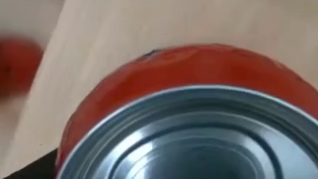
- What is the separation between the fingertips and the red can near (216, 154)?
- Approx. 1.7 in.
